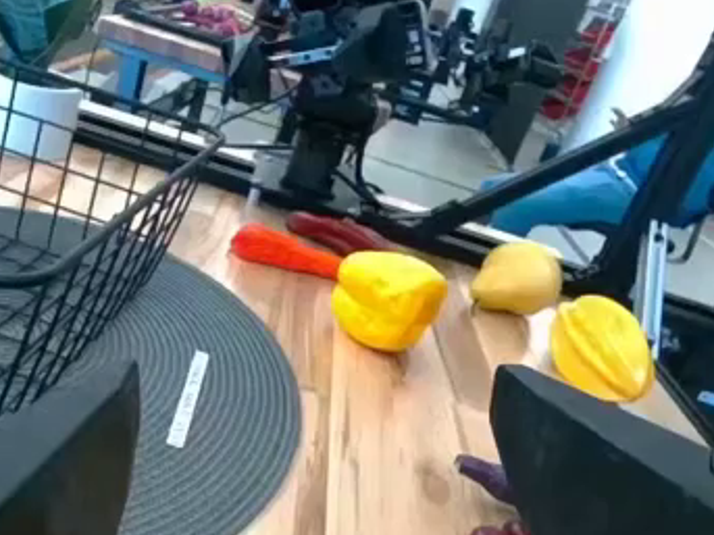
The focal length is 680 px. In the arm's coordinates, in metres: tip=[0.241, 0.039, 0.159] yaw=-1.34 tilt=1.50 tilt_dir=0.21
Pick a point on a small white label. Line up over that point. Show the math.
Small white label: pixel (188, 400)
Where the gripper would land: below the picture
Error right in the picture ≈ -0.012 m
Error up in the picture ≈ 0.235 m
Picture right, in the arm's axes = (cos(yaw), sin(yaw)) = (cos(-1.34), sin(-1.34)) = (0.229, -0.973)
Picture up, in the arm's axes = (-sin(yaw), cos(yaw)) = (0.973, 0.229)
Move = error right × picture right + error up × picture up = -0.012 × (0.229, -0.973) + 0.235 × (0.973, 0.229) = (0.226, 0.065) m
Target = tip + move = (0.241, 0.039) + (0.226, 0.065) = (0.467, 0.104) m
Distance to move = √(0.226² + 0.065²) = 0.235 m
Lined up before moving (within 0.02 m)? 0.235 ≥ 0.02, so no
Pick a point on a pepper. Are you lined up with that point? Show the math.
Pepper: pixel (392, 290)
Where the gripper would land: below the picture
Error right in the picture ≈ 0.115 m
Error up in the picture ≈ 0.352 m
Picture right, in the arm's axes = (cos(yaw), sin(yaw)) = (cos(-1.34), sin(-1.34)) = (0.229, -0.973)
Picture up, in the arm's axes = (-sin(yaw), cos(yaw)) = (0.973, 0.229)
Move = error right × picture right + error up × picture up = 0.115 × (0.229, -0.973) + 0.352 × (0.973, 0.229) = (0.369, -0.031) m
Target = tip + move = (0.241, 0.039) + (0.369, -0.031) = (0.610, 0.008) m
Distance to move = √(0.369² + (-0.031)²) = 0.370 m
Lined up (within 0.02 m)? 0.370 ≥ 0.02, so no
